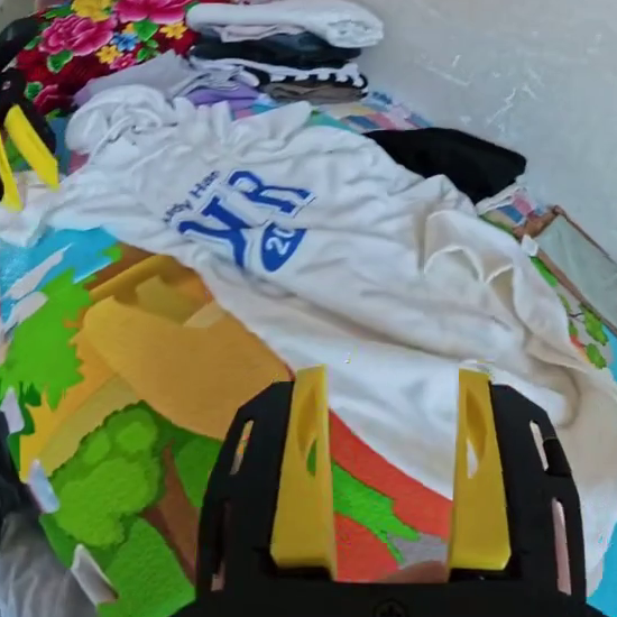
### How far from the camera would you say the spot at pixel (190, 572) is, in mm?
About 166 millimeters.

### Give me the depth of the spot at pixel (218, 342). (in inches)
Its depth is about 11.0 inches.

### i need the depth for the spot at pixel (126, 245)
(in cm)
It's 34.1 centimeters away.

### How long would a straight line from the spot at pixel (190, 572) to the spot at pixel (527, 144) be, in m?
Straight line: 0.972 meters.

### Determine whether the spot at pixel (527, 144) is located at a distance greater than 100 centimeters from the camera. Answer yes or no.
No.

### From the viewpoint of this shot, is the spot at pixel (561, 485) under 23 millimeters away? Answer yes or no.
No.

